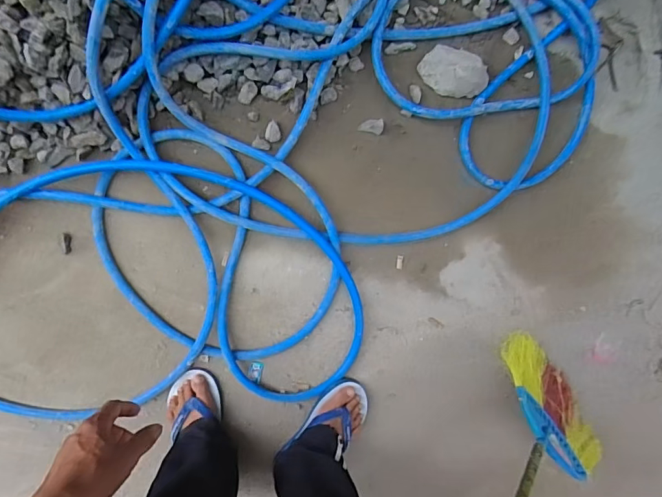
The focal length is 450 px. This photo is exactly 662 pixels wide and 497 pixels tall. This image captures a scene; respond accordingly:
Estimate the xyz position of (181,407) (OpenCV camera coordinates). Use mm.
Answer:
(-285, 302, 861)

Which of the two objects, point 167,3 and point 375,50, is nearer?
point 167,3

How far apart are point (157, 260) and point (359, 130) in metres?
0.470

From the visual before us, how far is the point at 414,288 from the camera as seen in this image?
36.63 inches

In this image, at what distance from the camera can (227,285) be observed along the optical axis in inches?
34.19

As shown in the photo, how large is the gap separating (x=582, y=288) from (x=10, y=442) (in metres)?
1.197

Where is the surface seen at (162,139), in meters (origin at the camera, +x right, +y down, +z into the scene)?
(-0.314, -0.203, 0.842)

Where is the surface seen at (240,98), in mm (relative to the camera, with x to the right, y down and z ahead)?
(-173, -286, 860)

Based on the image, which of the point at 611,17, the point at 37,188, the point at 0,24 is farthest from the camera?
the point at 611,17

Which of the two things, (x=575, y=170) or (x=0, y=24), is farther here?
(x=575, y=170)

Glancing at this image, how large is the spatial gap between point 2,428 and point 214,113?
72.9 cm

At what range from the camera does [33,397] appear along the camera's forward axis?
86.9cm

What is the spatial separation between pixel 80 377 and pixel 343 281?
1.776ft

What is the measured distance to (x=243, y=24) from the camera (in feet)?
2.587

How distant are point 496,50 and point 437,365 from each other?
2.162 feet

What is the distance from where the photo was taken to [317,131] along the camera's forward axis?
894mm

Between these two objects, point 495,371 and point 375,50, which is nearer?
point 375,50

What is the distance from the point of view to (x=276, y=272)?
3.001ft

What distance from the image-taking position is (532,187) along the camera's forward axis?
36.79 inches

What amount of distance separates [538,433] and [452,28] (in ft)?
2.607

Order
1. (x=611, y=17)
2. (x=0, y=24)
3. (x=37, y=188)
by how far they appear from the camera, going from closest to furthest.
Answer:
(x=0, y=24) < (x=37, y=188) < (x=611, y=17)

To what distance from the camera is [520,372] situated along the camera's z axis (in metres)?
0.892

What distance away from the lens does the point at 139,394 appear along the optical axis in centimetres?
86.7
